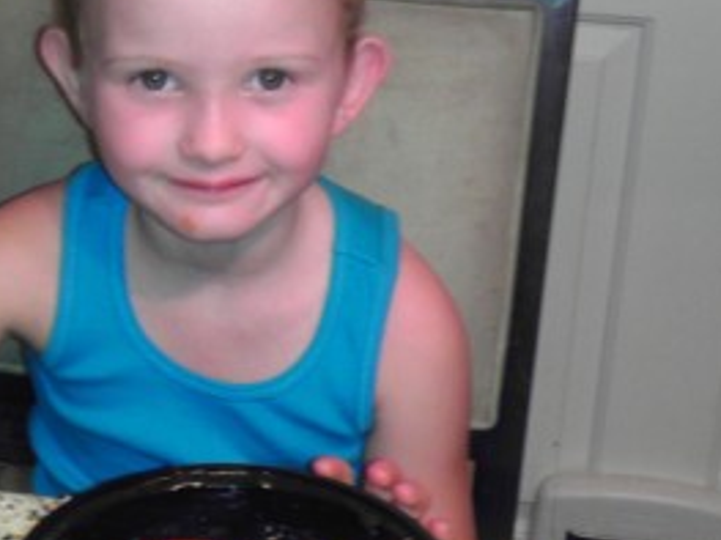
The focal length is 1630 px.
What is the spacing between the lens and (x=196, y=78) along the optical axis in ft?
3.40

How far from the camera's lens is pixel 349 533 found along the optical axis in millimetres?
861

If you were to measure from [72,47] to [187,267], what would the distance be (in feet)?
0.62

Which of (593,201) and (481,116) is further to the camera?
(593,201)

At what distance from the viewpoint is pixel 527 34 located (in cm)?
123

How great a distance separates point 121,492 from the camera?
2.80 ft

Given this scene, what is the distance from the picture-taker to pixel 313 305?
49.3 inches

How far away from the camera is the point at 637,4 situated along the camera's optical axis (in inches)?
76.7

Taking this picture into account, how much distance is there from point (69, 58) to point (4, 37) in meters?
0.12

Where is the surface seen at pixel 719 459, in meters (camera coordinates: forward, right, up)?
(2.17, 0.46, -0.25)

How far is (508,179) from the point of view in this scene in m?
1.27

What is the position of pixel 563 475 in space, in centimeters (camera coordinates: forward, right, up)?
(219, 27, -27)

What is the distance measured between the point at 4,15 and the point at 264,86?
0.32 meters

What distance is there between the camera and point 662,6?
1947 mm

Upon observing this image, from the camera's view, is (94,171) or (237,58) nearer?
(237,58)

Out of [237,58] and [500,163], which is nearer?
[237,58]

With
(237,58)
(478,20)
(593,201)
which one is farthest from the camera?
(593,201)

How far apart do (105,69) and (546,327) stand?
1.17 metres

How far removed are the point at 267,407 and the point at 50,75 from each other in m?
0.31

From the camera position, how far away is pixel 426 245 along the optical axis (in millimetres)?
1296

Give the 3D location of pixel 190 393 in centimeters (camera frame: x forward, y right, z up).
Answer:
(125, -13, -9)

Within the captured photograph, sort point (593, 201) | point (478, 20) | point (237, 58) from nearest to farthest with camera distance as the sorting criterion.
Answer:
point (237, 58) → point (478, 20) → point (593, 201)

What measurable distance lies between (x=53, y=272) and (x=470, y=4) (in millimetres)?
374
